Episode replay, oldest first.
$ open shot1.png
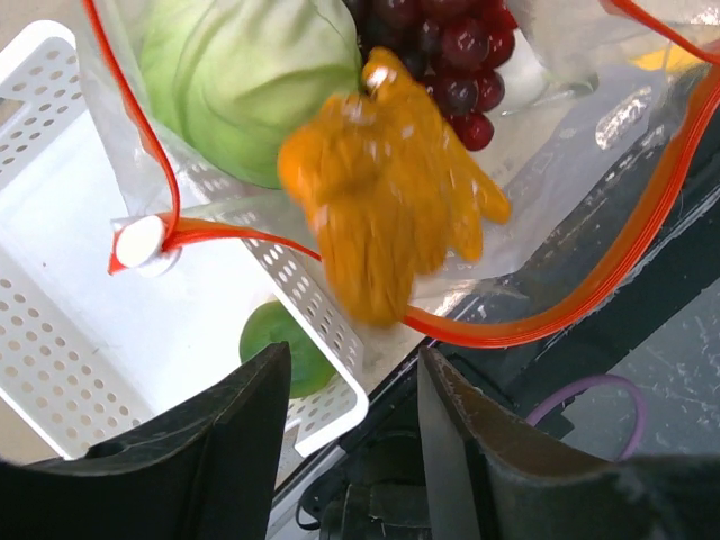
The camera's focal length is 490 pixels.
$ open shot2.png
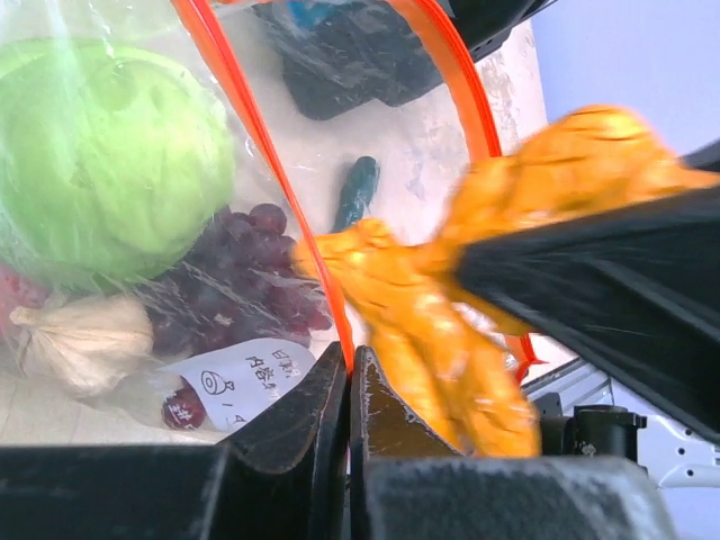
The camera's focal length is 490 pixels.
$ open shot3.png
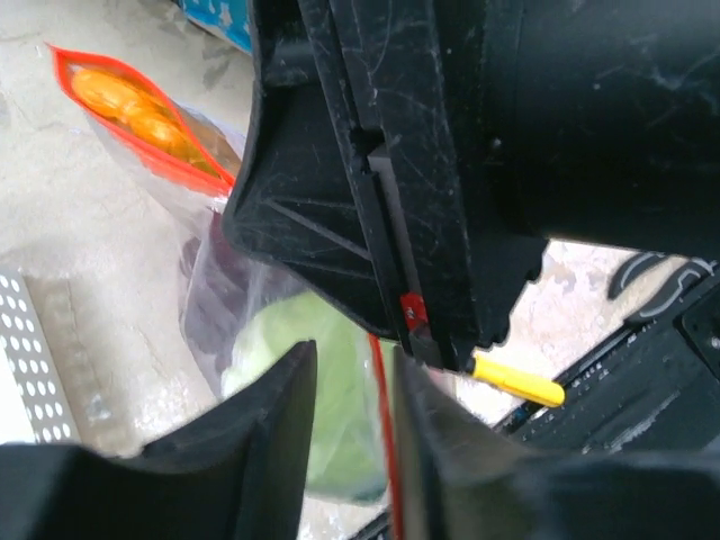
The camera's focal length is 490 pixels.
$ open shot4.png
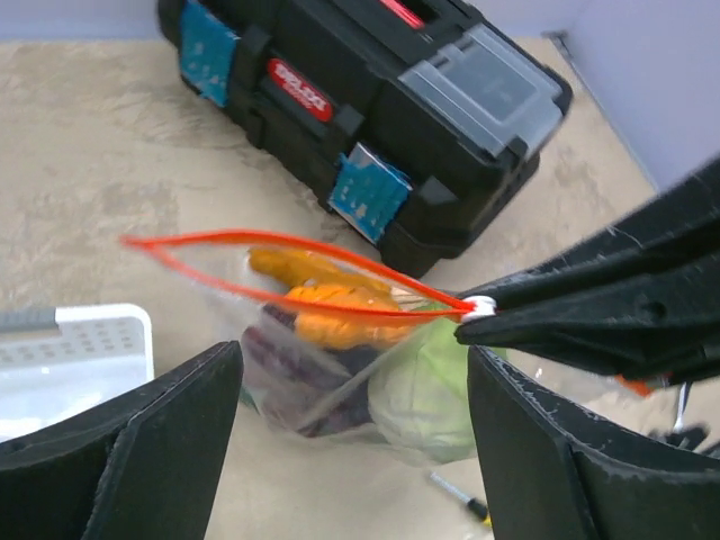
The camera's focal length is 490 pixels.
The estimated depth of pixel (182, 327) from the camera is 0.471 m.
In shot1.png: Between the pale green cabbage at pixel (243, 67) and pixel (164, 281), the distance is 0.267 m.
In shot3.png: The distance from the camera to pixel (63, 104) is 0.390 m.
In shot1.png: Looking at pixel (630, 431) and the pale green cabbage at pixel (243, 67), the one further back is pixel (630, 431).
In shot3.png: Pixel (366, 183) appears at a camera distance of 0.083 m.
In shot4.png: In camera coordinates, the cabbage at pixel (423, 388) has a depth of 0.247 m.
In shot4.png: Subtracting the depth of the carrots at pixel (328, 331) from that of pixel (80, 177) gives 0.297 m.
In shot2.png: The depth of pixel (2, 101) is 0.176 m.
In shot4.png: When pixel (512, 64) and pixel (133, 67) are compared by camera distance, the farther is pixel (133, 67).
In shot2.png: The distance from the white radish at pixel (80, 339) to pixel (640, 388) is 0.192 m.
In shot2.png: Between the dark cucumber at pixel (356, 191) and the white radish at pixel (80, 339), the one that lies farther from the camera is the dark cucumber.
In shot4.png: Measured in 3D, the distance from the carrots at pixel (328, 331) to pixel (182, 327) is 0.298 m.
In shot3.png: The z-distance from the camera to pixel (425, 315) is 0.091 m.
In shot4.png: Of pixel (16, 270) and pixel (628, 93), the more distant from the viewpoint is pixel (628, 93).
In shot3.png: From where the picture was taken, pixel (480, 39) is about 0.061 m away.
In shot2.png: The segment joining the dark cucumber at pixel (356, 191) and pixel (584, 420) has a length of 0.332 m.
